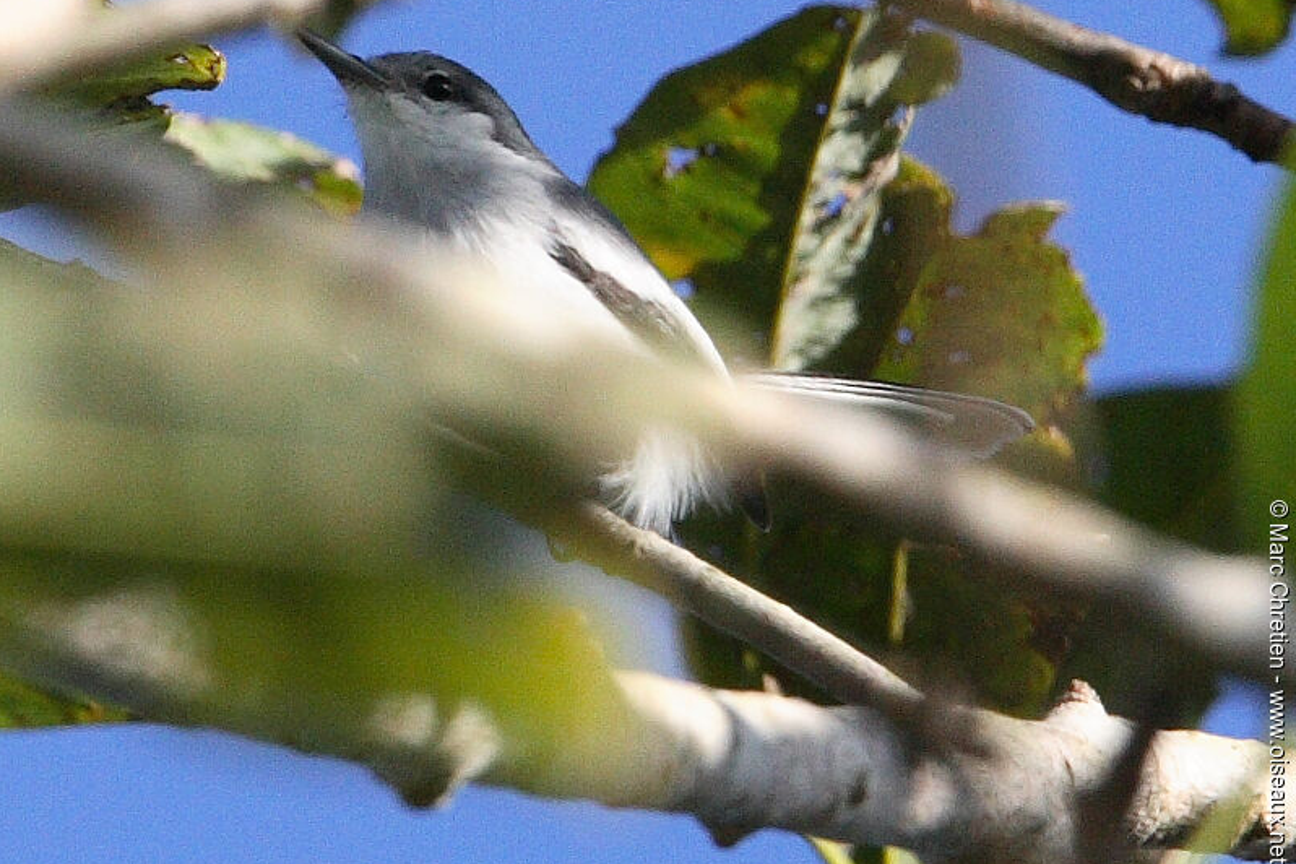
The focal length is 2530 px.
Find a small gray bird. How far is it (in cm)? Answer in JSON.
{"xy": [578, 265], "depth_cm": 29.9}
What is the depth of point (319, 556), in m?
0.12
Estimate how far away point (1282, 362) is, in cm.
13.7
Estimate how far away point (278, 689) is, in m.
0.12
